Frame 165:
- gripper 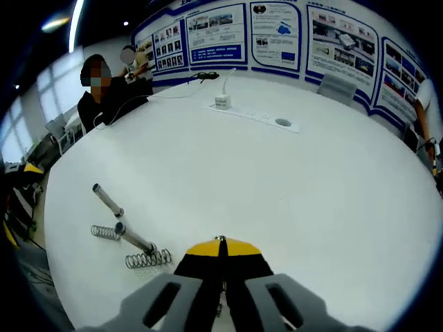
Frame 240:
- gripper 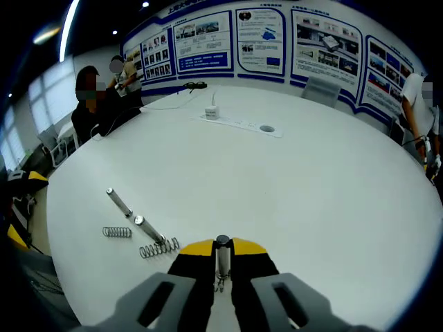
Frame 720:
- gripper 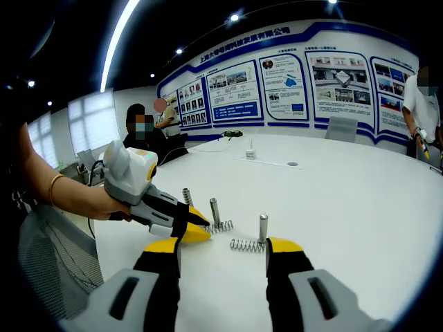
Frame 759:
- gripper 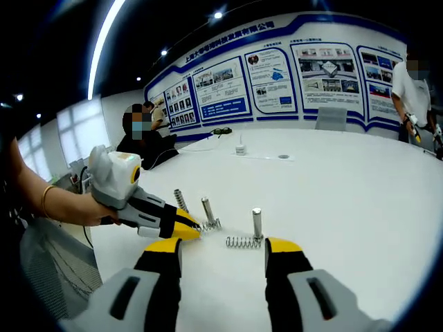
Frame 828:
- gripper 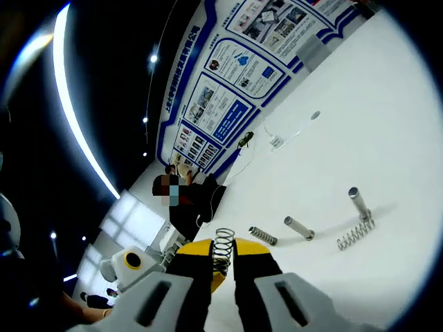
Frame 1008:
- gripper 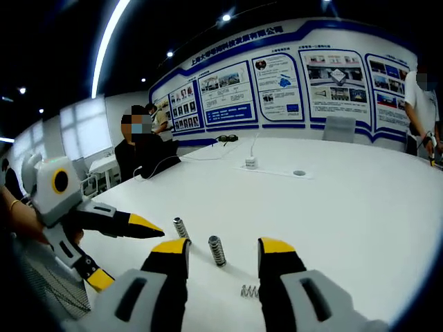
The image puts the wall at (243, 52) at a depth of 1.773 meters.
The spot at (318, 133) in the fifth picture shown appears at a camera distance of 0.302 meters.
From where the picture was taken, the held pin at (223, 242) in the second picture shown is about 0.106 meters away.
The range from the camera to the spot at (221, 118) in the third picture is 2.808 meters.
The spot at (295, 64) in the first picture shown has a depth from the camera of 1.309 meters.
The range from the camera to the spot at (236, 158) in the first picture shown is 0.231 meters.
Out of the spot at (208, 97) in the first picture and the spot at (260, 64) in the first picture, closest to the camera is the spot at (208, 97) in the first picture.
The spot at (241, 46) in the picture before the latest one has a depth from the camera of 1.452 meters.
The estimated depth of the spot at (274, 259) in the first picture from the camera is 0.119 meters.
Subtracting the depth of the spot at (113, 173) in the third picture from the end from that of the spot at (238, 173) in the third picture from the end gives 0.292 meters.
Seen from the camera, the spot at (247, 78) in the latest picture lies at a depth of 1.974 meters.
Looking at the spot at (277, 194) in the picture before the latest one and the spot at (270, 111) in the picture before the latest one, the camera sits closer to the spot at (277, 194) in the picture before the latest one.
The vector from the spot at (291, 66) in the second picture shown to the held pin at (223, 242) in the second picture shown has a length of 2.082 meters.
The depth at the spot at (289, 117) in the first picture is 0.344 meters.
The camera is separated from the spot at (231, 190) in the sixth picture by 0.393 meters.
